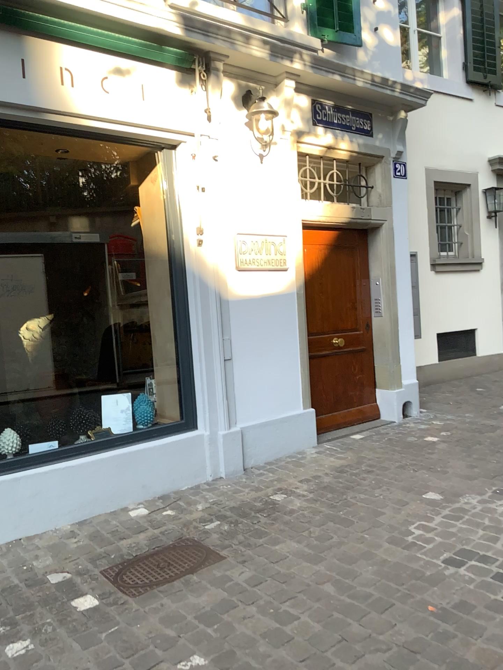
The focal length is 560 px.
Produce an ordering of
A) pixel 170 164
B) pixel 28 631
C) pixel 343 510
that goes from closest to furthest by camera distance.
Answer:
1. pixel 28 631
2. pixel 343 510
3. pixel 170 164

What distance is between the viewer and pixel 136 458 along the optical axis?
3553 mm

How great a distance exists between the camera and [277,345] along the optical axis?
4.30 meters

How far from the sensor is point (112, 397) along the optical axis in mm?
4133

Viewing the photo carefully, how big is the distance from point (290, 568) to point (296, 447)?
1704 millimetres

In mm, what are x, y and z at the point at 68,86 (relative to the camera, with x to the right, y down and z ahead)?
(-1065, -1411, 3271)

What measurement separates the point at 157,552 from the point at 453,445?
9.39ft

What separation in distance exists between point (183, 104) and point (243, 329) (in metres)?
1.61

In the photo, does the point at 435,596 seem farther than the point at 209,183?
No

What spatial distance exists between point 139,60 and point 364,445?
11.4 feet

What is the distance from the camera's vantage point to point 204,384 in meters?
3.96

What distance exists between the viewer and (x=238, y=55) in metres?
3.79

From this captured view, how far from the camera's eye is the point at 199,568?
2.82 meters

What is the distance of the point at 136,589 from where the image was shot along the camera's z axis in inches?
104

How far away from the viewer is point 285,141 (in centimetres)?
430

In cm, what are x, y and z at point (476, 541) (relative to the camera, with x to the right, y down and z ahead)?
(118, 112, 292)

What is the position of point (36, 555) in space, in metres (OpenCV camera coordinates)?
(-1.16, 1.24, 3.04)

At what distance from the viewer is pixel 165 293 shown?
4.38m

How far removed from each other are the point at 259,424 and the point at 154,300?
4.25 feet

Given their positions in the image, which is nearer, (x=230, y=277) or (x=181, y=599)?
(x=181, y=599)

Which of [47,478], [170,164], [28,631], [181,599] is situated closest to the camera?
[28,631]

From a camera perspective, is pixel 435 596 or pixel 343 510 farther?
pixel 343 510

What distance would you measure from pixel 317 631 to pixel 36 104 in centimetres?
301
